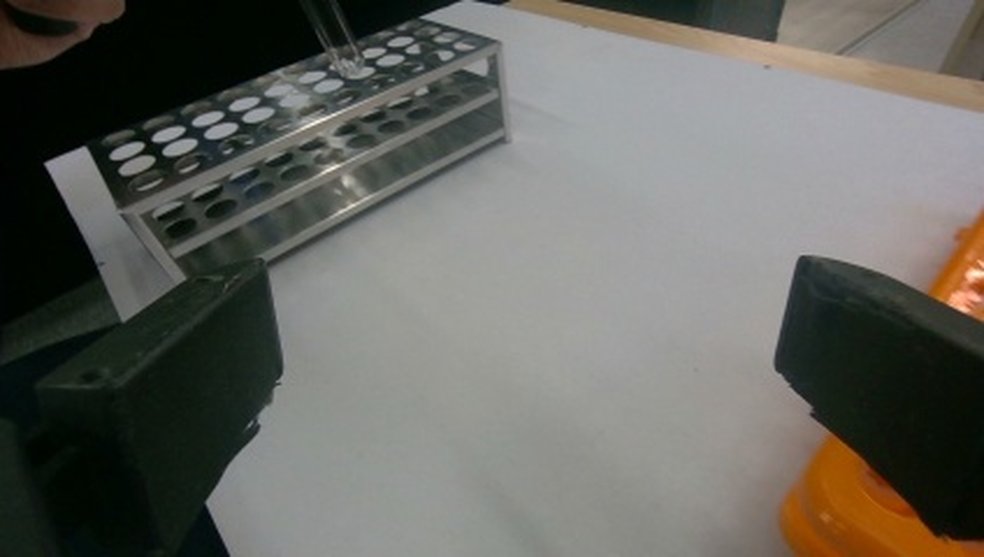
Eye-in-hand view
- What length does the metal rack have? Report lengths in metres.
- approx. 0.241 m
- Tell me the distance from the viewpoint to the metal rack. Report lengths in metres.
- approx. 0.288 m
